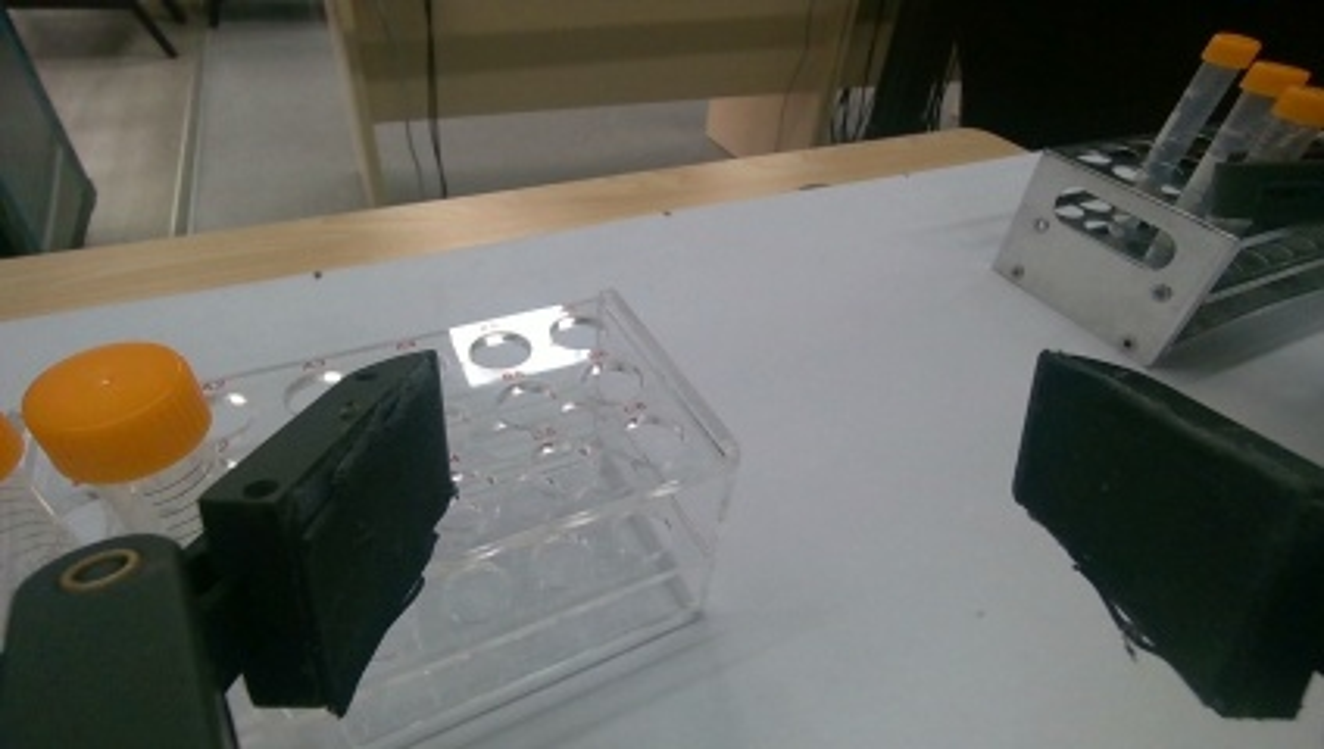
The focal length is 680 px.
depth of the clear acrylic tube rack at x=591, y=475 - 16.2 cm
